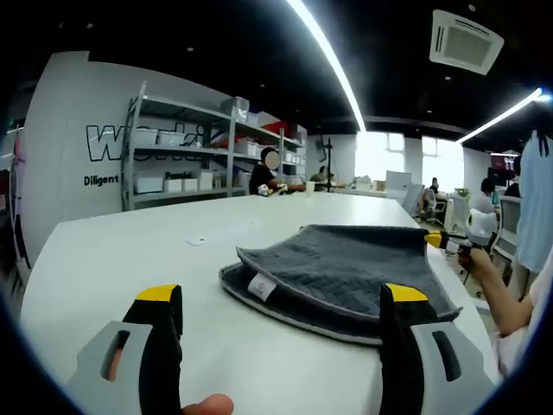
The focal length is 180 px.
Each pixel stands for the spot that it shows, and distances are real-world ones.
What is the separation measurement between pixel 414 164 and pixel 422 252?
6.056m

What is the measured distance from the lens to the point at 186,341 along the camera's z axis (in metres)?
0.129

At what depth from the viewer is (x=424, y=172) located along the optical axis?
14.478 feet

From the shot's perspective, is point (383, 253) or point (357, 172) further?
point (357, 172)

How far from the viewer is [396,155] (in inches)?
193.58

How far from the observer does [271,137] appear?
3.839 meters

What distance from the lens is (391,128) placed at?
15.759 ft

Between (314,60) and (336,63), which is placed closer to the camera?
(336,63)

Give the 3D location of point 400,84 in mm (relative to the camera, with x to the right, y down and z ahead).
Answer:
(2446, -2487, 2460)

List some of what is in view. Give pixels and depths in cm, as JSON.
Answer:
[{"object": "grey quilted towel", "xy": [341, 264], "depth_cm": 28.5}, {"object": "person", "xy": [266, 177], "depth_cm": 219.8}, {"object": "white label", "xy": [257, 288], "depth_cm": 21.0}, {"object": "white table", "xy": [130, 251], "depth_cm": 30.1}]

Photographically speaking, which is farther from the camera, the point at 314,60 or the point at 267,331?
the point at 314,60

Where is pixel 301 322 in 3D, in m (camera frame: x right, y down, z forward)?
(0.024, 0.122, 0.166)

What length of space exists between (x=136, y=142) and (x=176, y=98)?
1.132 meters

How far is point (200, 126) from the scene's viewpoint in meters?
2.671

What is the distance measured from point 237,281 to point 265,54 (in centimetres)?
309.9

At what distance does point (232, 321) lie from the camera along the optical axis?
0.175 metres

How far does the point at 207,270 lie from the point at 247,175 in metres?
2.945

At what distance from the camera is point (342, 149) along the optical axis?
5.940 metres
